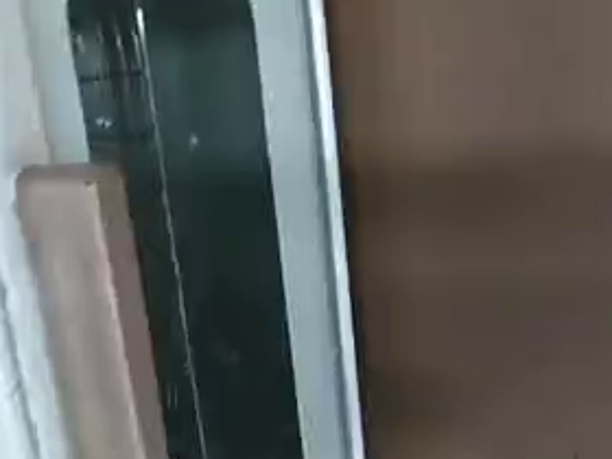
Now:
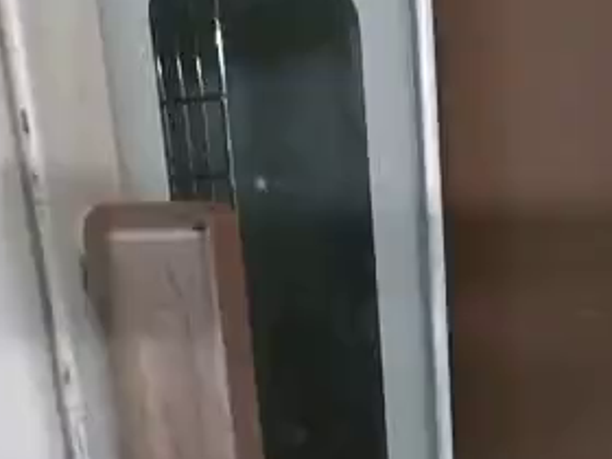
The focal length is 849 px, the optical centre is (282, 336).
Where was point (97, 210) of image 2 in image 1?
[23, 172]
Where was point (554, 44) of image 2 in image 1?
[426, 16]
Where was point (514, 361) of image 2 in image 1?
[407, 287]
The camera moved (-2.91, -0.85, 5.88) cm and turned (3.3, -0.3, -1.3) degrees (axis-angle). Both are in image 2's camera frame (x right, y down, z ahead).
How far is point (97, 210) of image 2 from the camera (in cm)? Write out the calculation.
Same point in image 1: (23, 172)
Lens distortion: small
With the camera's turn undone = (23, 172) rotated by (-3.3, 0.3, 1.3) degrees = (33, 217)
Shift in x = 33 - 97 = -64 px
Pixels from centre = 33 - 282 = -249 px
Depth = (focal length * move right - pixels from centre * move ahead) / shift = (849 * (-2.91) - (-249) * 5.88) / (-64) = (-2470.59 - (-1464.12)) / (-64) = -1006.47 / (-64) = 15.7 cm
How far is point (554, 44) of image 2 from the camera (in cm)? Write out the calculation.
Same point in image 1: (426, 16)
Lens distortion: small
With the camera's turn undone = (426, 16) rotated by (-3.3, 0.3, 1.3) degrees = (434, 74)
Shift in x = 434 - 554 = -120 px
Pixels from centre = 434 - 282 = 152 px
Depth = (focal length * move right - pixels from centre * move ahead) / shift = (849 * (-2.91) - 152 * 5.88) / (-120) = (-2470.59 - 893.76) / (-120) = -3364.35 / (-120) = 28.0 cm
